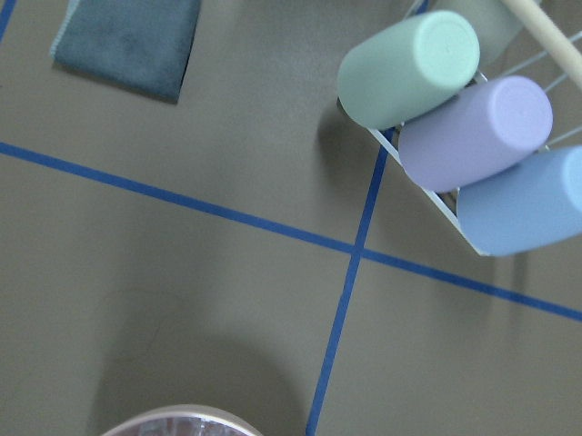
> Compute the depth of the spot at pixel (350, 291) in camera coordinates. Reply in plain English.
Depth: 0.424 m.
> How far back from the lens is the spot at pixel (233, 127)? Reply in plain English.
Around 0.425 m.
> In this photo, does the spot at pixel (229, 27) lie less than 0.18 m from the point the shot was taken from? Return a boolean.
False
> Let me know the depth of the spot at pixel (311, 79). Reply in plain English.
The spot at pixel (311, 79) sits about 0.437 m away.
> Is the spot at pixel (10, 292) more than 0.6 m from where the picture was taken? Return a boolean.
False
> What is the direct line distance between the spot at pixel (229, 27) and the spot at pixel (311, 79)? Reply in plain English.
~0.099 m
